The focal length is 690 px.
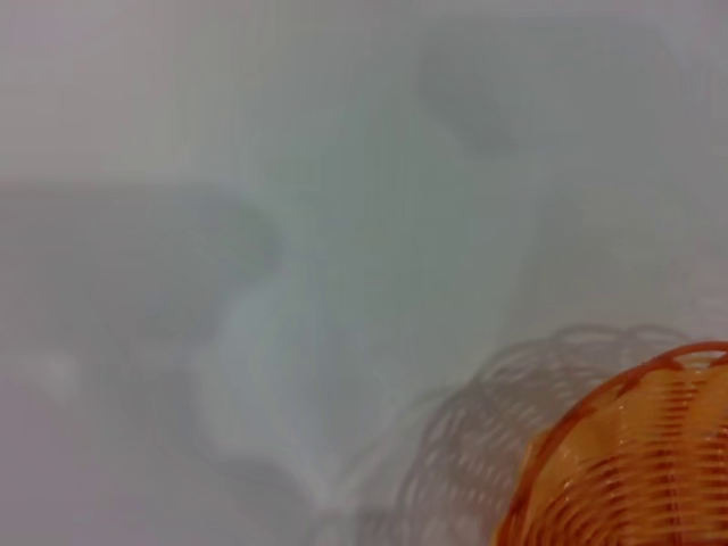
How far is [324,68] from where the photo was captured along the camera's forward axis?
25.2cm

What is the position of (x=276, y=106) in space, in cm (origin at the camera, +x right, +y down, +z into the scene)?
(-2.8, -6.0, 24.3)

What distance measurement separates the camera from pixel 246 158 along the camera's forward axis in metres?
0.236

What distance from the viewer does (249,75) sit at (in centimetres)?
24.3

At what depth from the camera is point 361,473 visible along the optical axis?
223 millimetres

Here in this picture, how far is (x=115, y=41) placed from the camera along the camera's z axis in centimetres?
23.2

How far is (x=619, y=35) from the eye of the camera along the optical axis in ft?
0.960

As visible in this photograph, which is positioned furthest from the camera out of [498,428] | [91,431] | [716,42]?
[716,42]

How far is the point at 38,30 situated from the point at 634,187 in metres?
0.224

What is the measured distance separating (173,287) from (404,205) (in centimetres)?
8.5

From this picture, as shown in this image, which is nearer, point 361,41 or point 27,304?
point 27,304

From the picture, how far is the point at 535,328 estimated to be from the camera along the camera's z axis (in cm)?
25.2

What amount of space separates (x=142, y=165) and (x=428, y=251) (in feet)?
0.331

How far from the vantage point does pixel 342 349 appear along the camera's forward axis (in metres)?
0.230

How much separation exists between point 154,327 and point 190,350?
1.3cm

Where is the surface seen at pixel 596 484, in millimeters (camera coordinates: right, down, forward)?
(74, 64, 215)

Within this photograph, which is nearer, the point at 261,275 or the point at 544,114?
the point at 261,275
